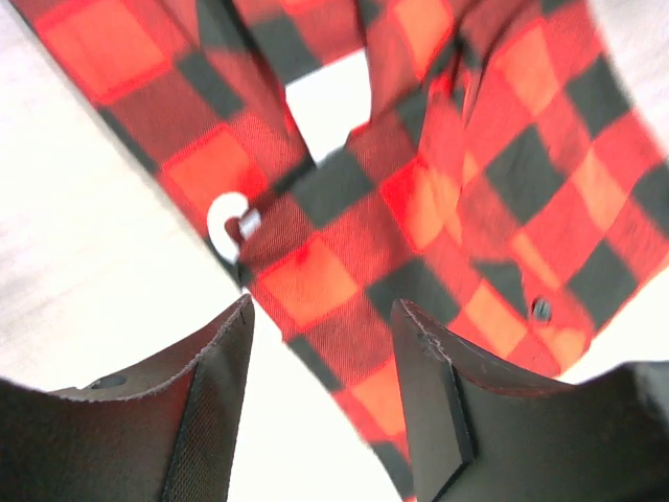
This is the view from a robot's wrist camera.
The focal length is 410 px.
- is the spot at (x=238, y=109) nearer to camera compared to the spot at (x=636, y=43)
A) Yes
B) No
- A
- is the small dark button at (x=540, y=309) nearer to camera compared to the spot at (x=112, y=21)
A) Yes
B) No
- B
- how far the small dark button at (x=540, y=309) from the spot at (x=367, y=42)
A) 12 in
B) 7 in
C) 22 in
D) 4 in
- B
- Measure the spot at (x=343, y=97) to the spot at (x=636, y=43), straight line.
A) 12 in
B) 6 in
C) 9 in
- C
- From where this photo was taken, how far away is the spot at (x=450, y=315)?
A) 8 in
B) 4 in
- A
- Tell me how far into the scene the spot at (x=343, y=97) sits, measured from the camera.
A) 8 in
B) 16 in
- A
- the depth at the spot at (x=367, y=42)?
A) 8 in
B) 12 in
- A
